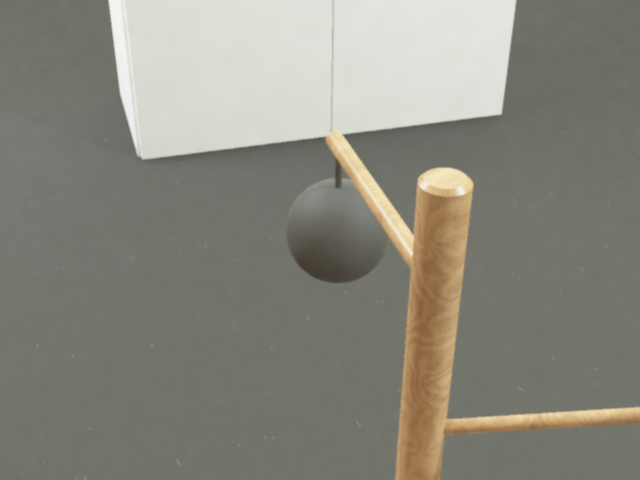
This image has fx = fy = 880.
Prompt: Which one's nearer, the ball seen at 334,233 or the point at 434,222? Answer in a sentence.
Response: The point at 434,222 is nearer the lens.

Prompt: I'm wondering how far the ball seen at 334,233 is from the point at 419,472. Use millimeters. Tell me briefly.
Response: Looks like 123 mm.

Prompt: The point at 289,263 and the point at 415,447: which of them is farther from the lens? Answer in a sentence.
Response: The farther one is the point at 289,263.

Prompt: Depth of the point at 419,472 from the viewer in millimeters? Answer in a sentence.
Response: It's 391 mm away.

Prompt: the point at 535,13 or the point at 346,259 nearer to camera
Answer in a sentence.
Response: It's the point at 346,259.

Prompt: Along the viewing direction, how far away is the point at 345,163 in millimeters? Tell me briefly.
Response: Looks like 422 mm.

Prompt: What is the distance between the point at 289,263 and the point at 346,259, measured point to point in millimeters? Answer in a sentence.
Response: I'd say 493 mm.

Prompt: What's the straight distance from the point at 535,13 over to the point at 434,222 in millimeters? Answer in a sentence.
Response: I get 1431 mm.

